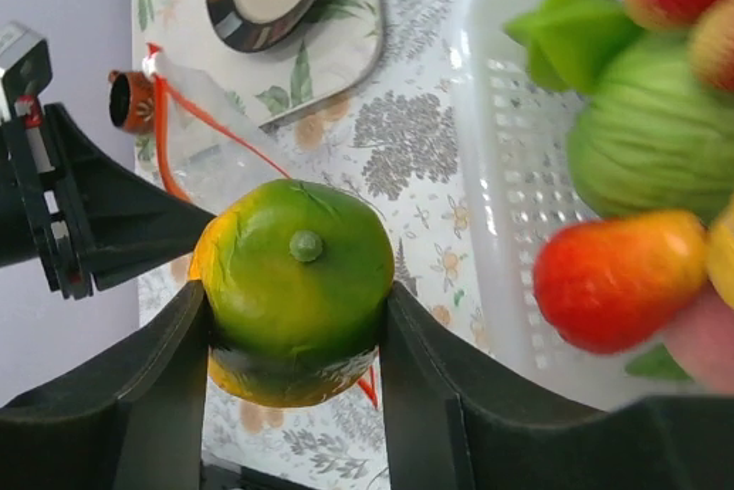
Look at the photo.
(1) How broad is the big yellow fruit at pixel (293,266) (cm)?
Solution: Approximately 4.8cm.
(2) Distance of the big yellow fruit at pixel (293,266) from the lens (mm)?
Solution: Approximately 123mm.
